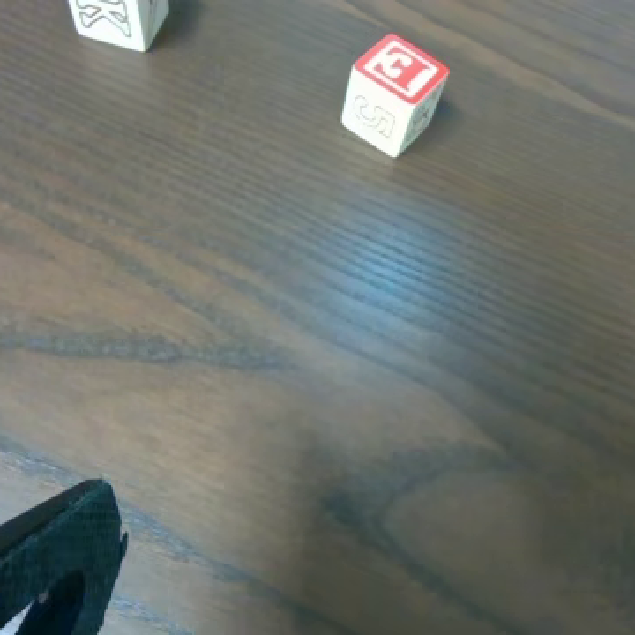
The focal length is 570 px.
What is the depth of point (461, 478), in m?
0.189
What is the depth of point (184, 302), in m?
0.194
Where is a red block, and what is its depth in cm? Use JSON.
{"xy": [397, 92], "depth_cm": 21.7}
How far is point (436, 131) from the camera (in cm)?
25.5
